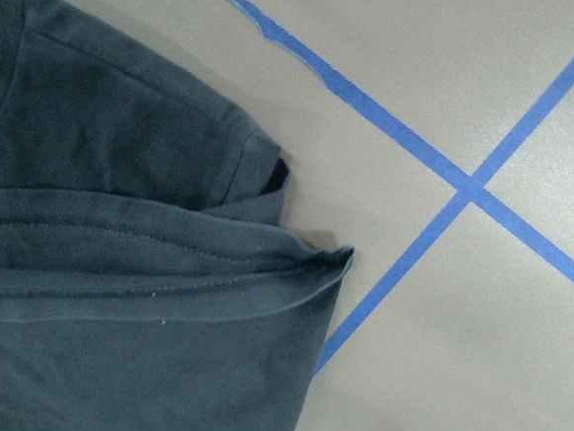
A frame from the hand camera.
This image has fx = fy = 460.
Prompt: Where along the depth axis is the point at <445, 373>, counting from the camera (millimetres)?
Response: About 299 mm.

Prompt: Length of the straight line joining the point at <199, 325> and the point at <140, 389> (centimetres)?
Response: About 5.7 cm.

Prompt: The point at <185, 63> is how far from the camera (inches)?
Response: About 9.3 in.

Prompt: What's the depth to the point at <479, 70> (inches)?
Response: About 9.5 in.

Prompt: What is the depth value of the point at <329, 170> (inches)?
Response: About 10.1 in.

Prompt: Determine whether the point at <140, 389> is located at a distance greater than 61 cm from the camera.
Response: No.

